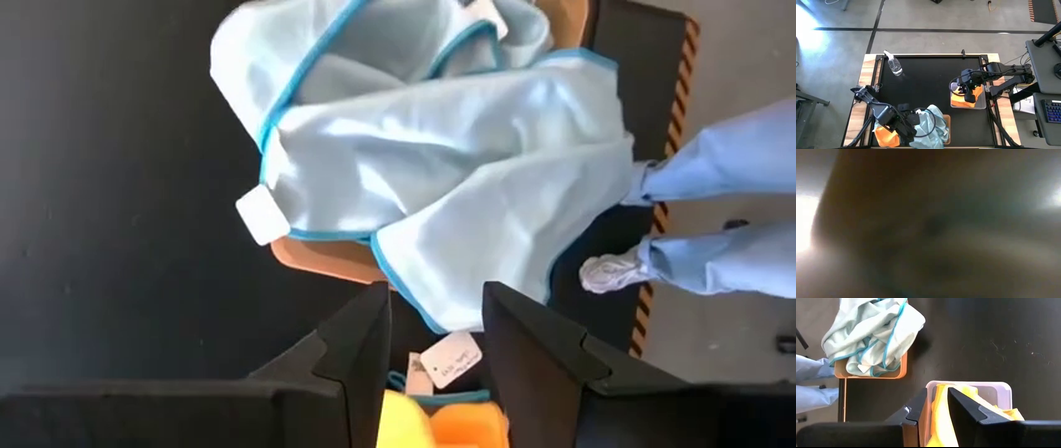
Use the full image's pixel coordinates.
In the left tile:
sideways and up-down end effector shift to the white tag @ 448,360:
3 cm to the right, 17 cm down
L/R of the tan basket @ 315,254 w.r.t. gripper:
left
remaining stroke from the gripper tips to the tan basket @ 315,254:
17 cm
